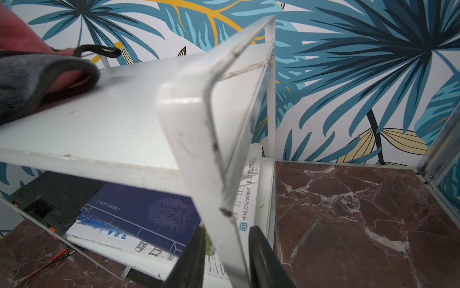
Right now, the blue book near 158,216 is 0.143 m from the gripper tips.
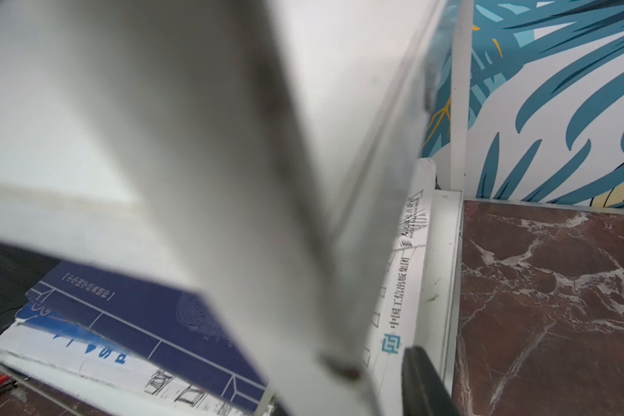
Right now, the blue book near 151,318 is 0.154 m from the gripper tips.
